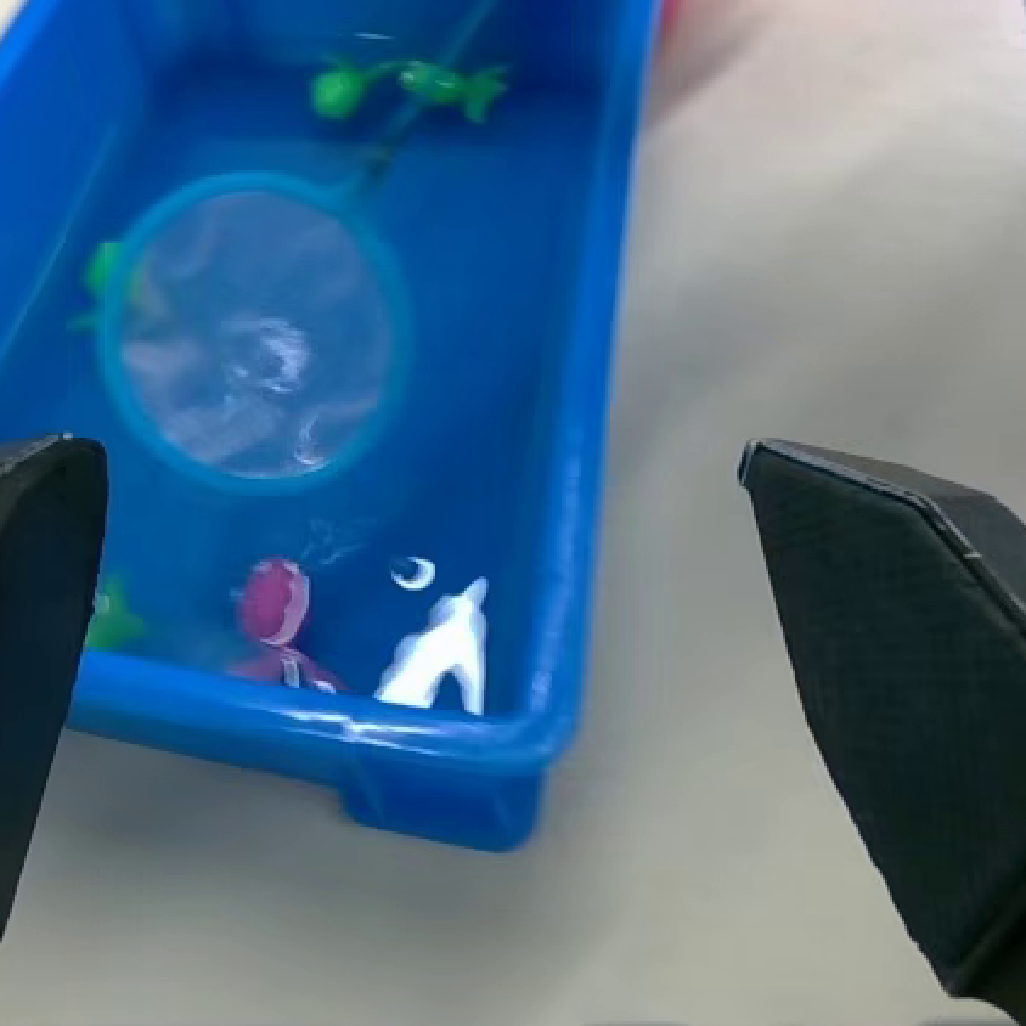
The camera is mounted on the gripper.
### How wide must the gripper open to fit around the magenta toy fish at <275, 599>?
Roughly 0.017 m.

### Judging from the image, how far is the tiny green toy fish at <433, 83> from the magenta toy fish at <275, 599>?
Roughly 0.192 m.

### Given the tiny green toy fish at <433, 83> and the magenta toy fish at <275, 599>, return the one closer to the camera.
The magenta toy fish.

